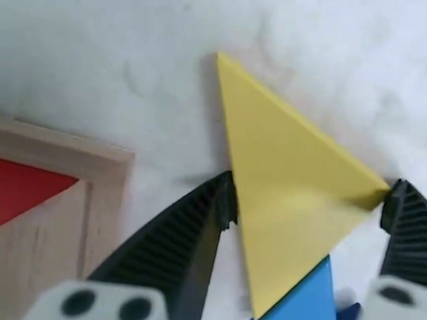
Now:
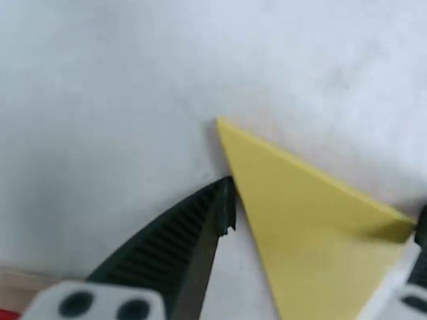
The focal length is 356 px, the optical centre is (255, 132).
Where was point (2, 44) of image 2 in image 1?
out of view
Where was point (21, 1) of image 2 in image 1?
out of view
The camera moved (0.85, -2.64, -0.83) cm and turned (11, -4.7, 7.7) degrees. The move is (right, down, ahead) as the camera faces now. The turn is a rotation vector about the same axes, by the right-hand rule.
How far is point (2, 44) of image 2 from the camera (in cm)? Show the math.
In image 1: out of view, so can't triangulate
Depth ≈ 12.3 cm
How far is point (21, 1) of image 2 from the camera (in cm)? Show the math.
In image 1: out of view, so can't triangulate
Depth ≈ 12.0 cm
